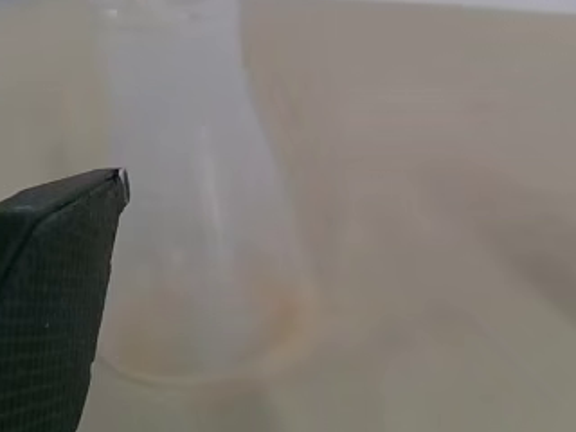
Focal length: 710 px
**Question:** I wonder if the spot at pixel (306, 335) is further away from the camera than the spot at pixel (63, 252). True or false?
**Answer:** true

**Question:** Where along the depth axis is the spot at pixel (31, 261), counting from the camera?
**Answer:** 0.072 m

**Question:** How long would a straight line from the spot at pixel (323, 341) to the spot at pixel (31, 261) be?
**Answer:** 0.213 m

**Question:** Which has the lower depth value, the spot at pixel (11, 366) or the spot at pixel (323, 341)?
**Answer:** the spot at pixel (11, 366)

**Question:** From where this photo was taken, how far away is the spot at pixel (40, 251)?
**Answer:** 0.074 m

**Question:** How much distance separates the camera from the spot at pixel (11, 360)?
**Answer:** 0.069 m

